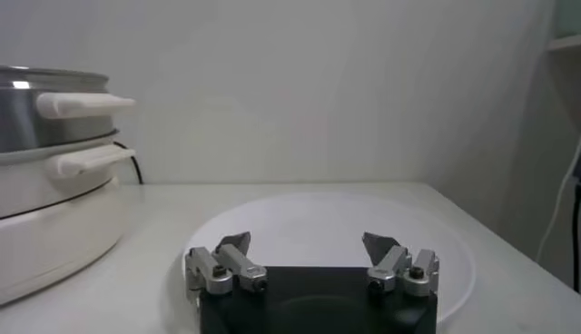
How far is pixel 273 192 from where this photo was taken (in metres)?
0.61

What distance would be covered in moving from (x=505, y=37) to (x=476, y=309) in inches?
22.08

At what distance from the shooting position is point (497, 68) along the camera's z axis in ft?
1.98

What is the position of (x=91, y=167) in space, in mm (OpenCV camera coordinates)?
(-209, -1, 304)

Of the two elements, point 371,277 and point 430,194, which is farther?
point 430,194

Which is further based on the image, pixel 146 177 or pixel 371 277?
pixel 146 177

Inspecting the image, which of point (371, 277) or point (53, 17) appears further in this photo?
point (53, 17)

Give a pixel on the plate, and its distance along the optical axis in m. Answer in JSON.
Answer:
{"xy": [335, 218], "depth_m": 0.451}

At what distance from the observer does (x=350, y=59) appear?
602 millimetres

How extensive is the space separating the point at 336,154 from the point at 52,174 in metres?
0.50

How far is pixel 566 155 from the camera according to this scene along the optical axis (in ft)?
2.13

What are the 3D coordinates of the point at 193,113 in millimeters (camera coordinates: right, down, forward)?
(-215, -117, 638)

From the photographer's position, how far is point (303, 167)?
66.7cm

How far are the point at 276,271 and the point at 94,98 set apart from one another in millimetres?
274

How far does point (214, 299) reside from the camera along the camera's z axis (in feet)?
0.45

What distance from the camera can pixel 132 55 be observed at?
60.9 cm

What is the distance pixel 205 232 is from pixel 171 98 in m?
0.38

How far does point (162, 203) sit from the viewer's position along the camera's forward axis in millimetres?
560
